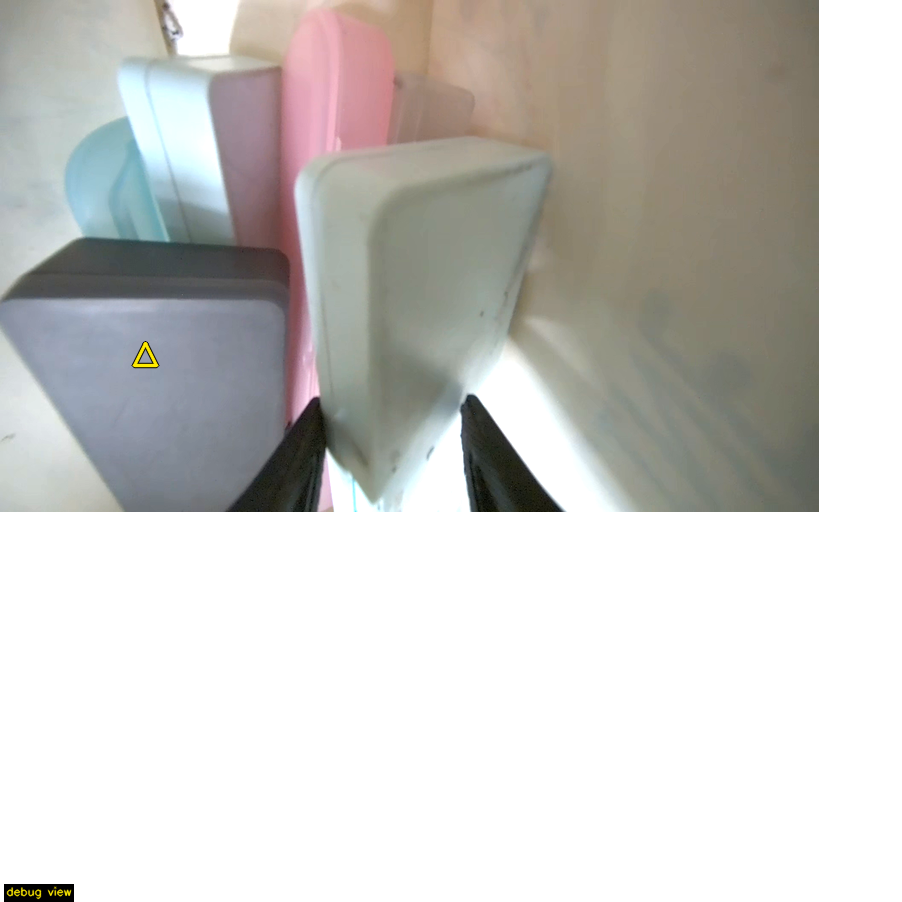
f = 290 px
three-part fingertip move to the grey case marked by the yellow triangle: left by 8 cm, up by 2 cm and forward by 0 cm
